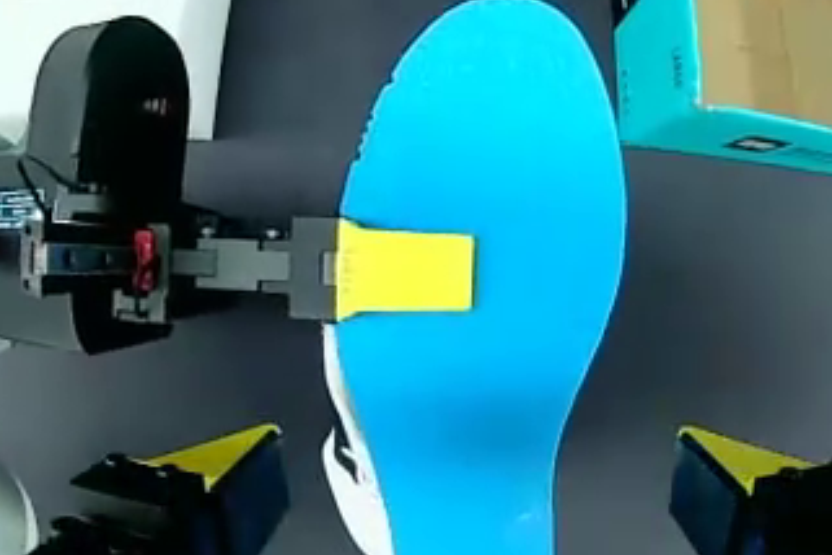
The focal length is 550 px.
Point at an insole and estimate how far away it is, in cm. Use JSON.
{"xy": [483, 354], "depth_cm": 16.1}
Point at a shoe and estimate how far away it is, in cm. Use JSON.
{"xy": [353, 509], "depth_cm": 43.7}
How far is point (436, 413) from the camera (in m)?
0.161
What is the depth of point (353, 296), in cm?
13.7
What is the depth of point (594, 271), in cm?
16.3
